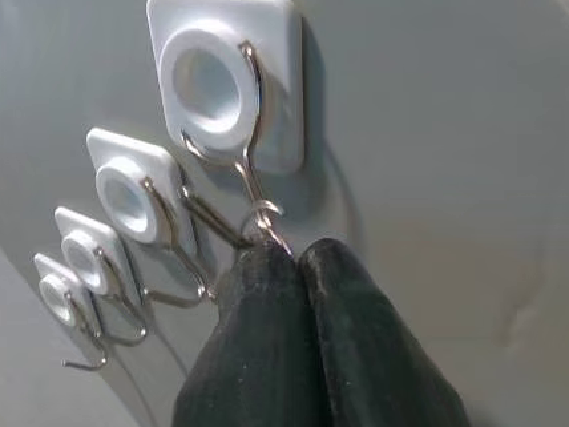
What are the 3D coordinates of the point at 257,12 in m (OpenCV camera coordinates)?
(-0.005, -0.038, 0.105)

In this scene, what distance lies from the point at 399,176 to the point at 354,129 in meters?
0.013

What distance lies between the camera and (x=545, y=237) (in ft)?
0.310

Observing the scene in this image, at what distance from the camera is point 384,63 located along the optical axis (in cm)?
9.6

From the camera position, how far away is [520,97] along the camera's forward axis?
0.284 ft

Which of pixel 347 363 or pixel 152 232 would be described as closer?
pixel 347 363

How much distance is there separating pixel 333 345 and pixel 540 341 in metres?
0.057

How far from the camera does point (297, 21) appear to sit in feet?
0.336

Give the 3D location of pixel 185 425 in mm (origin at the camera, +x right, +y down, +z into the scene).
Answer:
(-11, 24, 59)

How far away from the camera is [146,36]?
0.436 feet

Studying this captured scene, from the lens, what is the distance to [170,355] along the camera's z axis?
8.53 inches

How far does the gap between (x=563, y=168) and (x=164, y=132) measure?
9.8 cm

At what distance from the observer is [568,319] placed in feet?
0.324

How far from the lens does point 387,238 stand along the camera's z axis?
11.6 cm

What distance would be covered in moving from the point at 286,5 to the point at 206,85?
0.030 m

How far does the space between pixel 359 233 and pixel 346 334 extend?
0.054 metres

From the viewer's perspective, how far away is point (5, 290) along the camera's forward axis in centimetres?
33.3

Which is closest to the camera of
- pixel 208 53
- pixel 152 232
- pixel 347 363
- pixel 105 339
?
pixel 347 363

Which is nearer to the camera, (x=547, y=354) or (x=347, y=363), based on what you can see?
(x=347, y=363)

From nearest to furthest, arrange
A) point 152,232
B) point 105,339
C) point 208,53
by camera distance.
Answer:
point 208,53 → point 152,232 → point 105,339

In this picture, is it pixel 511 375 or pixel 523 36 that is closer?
pixel 523 36

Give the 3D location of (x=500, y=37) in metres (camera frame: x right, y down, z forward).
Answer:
(0.032, -0.026, 0.084)
